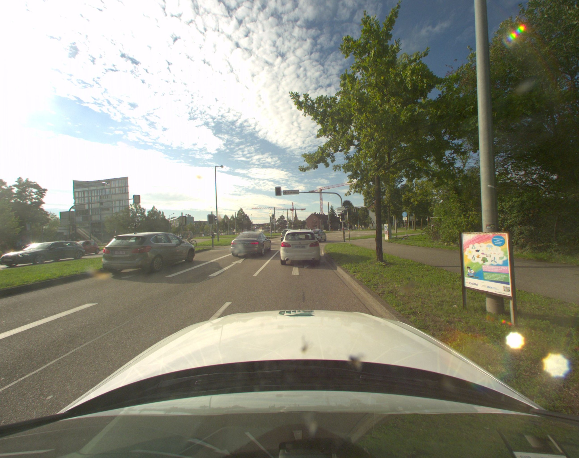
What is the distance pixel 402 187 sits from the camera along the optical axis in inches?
1216

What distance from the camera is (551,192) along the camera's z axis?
7.48m

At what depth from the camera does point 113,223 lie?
192 ft

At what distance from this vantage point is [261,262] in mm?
10427

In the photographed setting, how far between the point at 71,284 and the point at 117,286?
1698 millimetres

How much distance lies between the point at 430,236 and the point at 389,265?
40.4 feet

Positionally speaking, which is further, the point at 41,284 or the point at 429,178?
the point at 429,178

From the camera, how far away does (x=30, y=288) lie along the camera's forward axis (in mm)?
6096

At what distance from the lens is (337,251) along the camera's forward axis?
1218cm

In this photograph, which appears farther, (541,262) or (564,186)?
(564,186)

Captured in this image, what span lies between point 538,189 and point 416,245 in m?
6.63

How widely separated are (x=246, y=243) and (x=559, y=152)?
12706 mm

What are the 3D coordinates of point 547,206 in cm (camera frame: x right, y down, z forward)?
(825, -66, 702)

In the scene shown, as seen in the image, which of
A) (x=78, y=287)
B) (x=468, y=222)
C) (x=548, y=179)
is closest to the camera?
(x=78, y=287)

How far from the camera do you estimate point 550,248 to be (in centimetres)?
684

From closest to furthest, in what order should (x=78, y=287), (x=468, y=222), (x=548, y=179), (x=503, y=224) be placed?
(x=78, y=287) → (x=548, y=179) → (x=503, y=224) → (x=468, y=222)

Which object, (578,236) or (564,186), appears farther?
(564,186)

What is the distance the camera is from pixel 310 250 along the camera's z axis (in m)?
9.03

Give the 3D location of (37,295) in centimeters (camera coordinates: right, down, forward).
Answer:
(-651, 171, 551)

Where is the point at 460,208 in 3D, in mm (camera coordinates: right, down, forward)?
(8067, -926, 10440)

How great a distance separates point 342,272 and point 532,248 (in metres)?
6.58

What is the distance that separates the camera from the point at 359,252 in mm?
11380

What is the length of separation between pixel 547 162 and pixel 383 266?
5992 mm
